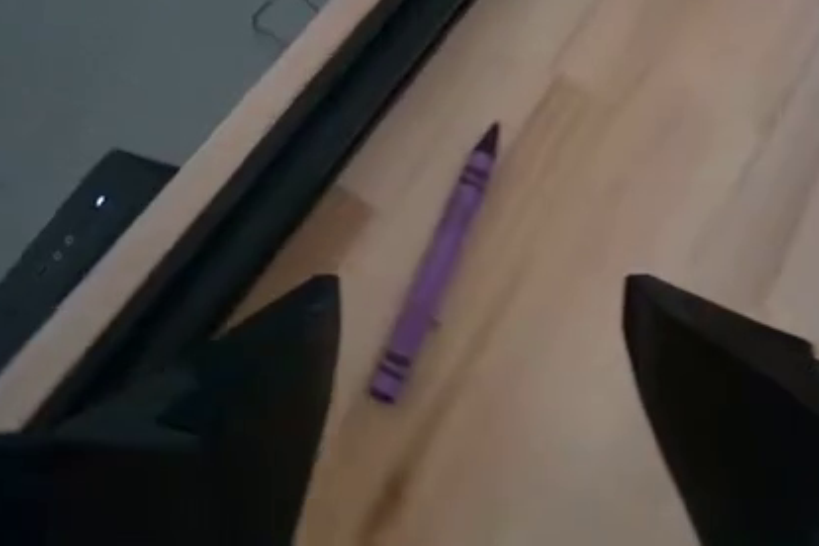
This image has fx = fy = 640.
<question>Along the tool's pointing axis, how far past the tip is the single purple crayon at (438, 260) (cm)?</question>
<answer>approximately 7.0 cm</answer>
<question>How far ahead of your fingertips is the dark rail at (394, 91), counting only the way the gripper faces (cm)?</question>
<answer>approximately 10.3 cm</answer>
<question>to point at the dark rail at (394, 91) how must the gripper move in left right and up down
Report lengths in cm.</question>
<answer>2.4 cm to the left, 1.7 cm up</answer>
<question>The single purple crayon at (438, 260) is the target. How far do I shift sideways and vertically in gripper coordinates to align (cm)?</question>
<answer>1.0 cm to the left, 2.5 cm down</answer>
